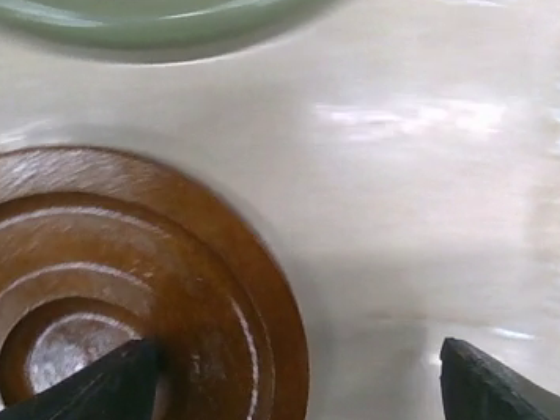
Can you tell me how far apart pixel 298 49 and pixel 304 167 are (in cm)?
2.7

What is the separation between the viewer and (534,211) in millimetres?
157

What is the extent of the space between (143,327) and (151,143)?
4.4 cm

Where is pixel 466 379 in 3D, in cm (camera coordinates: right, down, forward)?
(3.9, 3.5, 12.5)

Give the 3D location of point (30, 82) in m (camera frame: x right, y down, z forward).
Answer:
(-0.057, -0.029, 0.148)

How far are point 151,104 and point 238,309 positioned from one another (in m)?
0.052

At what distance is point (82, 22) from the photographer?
13.7 cm

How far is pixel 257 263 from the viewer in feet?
0.491

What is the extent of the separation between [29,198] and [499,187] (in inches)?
4.48

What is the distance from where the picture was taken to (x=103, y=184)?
0.146m

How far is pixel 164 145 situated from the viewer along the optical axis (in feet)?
0.495

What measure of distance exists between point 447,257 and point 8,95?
0.369ft

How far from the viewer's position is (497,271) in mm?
157

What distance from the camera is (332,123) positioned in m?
0.153

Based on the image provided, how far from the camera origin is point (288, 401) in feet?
0.499

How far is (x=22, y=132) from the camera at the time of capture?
0.149 m

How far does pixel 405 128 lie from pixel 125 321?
8.3cm

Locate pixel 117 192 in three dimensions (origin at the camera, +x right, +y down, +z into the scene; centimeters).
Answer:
(-3.8, -0.4, 14.6)
